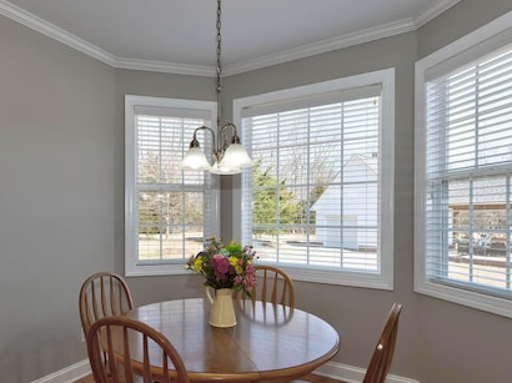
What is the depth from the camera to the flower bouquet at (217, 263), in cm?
181.8
